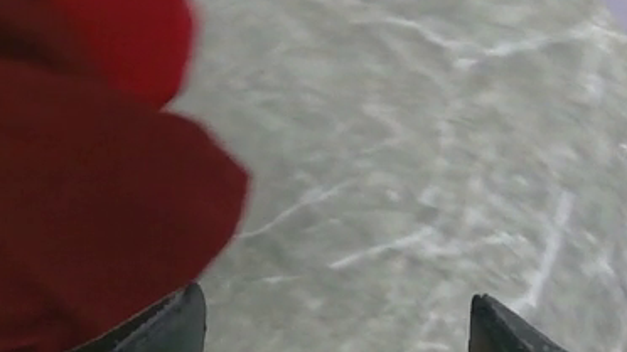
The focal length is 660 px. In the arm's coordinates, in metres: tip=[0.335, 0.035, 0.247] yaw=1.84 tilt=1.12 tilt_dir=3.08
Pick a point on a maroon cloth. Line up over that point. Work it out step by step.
Maroon cloth: pixel (14, 206)
Going straight down, the gripper lands at: (106, 310)
Offset right in the image ~ -0.056 m
Offset up in the image ~ 0.033 m
Image right, in the arm's axes = (cos(yaw), sin(yaw)) = (cos(1.84), sin(1.84)) = (-0.266, 0.964)
Image up, in the arm's axes = (-sin(yaw), cos(yaw)) = (-0.964, -0.266)
Move = offset right * image right + offset up * image up = -0.056 * (-0.266, 0.964) + 0.033 * (-0.964, -0.266) = (-0.017, -0.063) m
Target = tip + move = (0.335, 0.035) + (-0.017, -0.063) = (0.318, -0.028) m
Distance to move = sqrt((-0.017)**2 + (-0.063)**2) = 0.065 m
Lined up before the move (within 0.02 m)? 0.065 >= 0.02, so no
